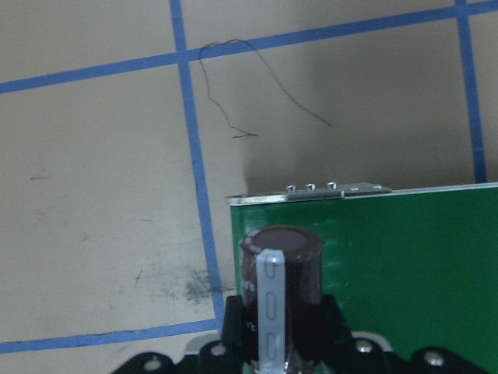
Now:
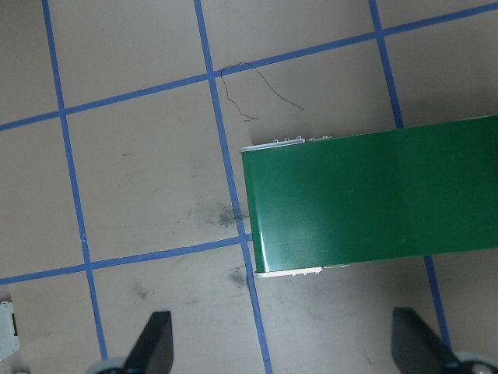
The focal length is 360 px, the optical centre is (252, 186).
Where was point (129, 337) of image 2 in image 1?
out of view
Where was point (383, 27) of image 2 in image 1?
[469, 1]
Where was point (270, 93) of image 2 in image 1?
[279, 94]
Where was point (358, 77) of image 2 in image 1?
[423, 80]
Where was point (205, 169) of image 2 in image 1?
[167, 210]
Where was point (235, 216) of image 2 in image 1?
[211, 288]
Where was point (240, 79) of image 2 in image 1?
[231, 66]
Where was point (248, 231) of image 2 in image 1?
hidden
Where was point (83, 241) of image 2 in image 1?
out of view
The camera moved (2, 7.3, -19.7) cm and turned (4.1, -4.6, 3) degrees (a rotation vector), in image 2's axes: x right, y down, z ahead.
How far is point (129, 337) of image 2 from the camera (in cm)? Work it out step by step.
Match in image 1: out of view, so can't triangulate
Estimated depth ≈ 53.4 cm
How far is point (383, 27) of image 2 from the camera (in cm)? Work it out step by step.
Match in image 1: (469, 1)
Lens distortion: small
Corrected for the turn = (469, 1) rotated by (-4.1, 4.6, -3) degrees = (492, 12)
Shift in x = 492 - 383 = 109 px
Pixels from centre = 492 - 252 = 240 px
Depth = (focal length · move right - pixels from centre · move ahead) / shift = (360 · 2 - 240 · (-19.7)) / 109 = (720 - (-4728)) / 109 = 5448 / 109 = 50.0 cm
